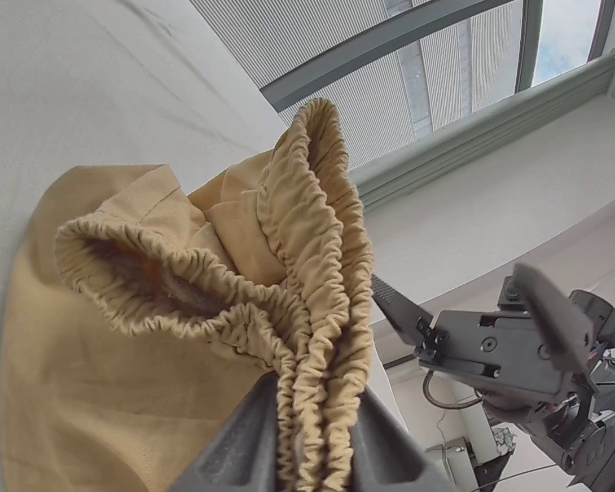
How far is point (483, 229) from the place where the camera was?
5.733ft

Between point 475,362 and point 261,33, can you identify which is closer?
point 475,362

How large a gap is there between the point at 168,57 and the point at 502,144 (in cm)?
214.4

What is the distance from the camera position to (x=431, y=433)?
6.588 ft

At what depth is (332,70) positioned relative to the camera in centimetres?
117.7

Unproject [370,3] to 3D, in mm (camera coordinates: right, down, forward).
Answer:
(290, -1077, 1031)

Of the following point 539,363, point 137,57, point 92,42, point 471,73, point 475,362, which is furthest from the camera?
point 471,73

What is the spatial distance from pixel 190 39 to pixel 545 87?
213.6cm

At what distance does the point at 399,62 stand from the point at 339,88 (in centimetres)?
33.2

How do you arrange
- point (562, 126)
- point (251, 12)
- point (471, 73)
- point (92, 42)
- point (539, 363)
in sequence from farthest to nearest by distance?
1. point (562, 126)
2. point (471, 73)
3. point (251, 12)
4. point (92, 42)
5. point (539, 363)

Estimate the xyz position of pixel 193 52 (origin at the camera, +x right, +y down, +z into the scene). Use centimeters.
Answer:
(-26.9, -45.0, 56.7)

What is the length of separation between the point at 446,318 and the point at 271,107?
4.034 feet

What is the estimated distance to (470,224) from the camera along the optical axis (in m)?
1.789

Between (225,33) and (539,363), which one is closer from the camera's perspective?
(539,363)

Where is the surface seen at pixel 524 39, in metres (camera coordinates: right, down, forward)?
(1.301, -1.196, 1.220)

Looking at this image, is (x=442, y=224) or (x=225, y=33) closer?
(x=225, y=33)

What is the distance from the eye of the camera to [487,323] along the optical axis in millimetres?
191

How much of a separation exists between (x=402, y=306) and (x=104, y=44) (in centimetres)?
46.9

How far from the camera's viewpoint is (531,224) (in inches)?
64.21

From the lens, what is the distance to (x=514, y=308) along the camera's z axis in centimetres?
18.6

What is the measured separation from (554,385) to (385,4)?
4.940 ft

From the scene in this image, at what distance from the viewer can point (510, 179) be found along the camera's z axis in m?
1.735

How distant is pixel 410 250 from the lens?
190.7 cm
